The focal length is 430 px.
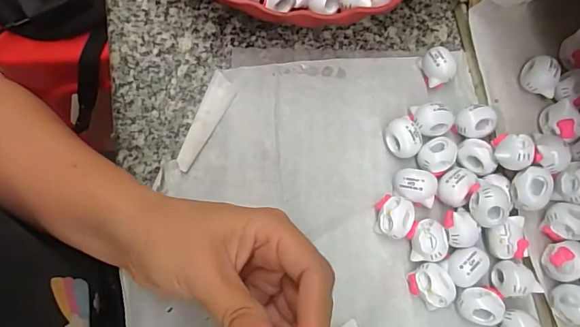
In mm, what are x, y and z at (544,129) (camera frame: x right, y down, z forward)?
(156, -21, 264)

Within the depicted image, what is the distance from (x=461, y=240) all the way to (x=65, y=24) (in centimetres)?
57.6

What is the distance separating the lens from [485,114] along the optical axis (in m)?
0.269

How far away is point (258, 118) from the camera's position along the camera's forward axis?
0.926 ft

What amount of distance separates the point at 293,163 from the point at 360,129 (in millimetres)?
51

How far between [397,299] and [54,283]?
0.193m

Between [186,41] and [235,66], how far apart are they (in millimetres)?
40

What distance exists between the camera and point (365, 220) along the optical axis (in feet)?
0.882

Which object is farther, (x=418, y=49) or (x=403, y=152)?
(x=418, y=49)

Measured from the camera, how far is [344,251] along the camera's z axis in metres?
0.262

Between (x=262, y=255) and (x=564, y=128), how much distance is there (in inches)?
7.72

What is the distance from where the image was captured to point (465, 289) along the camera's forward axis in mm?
250

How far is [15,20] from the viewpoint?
0.587 meters

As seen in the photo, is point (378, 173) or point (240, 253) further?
point (378, 173)

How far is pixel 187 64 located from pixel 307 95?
0.086 m

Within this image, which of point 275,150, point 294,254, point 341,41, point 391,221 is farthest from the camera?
point 341,41

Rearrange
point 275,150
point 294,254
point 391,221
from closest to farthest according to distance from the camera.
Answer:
point 294,254 → point 391,221 → point 275,150

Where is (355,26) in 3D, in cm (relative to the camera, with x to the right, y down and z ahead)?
(4.7, -9.8, 30.9)

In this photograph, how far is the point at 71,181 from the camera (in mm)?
234

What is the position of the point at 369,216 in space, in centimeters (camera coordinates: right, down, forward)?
(5.0, 3.4, 26.9)

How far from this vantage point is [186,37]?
30.4 cm

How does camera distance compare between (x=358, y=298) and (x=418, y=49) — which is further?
(x=418, y=49)

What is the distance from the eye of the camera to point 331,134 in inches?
11.16
